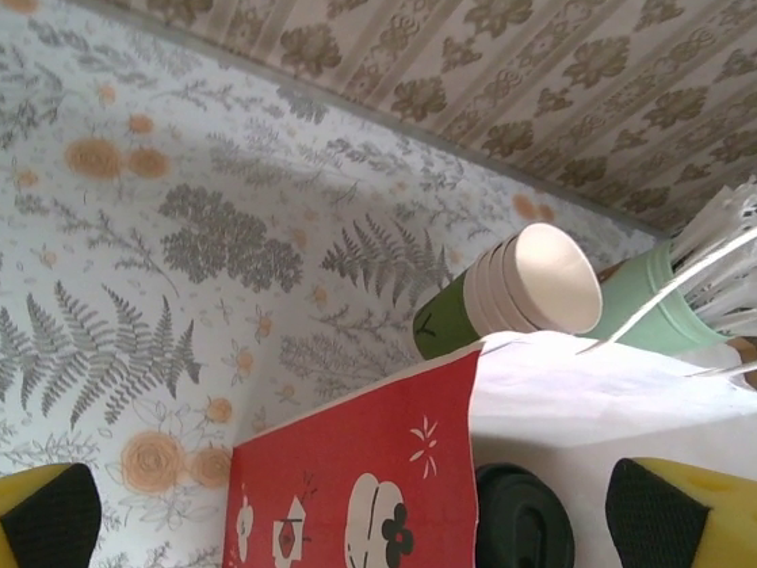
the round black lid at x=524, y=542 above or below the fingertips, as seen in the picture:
Below.
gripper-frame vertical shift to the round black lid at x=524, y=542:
Down: 7.9 in.
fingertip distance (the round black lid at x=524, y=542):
10.7 in.
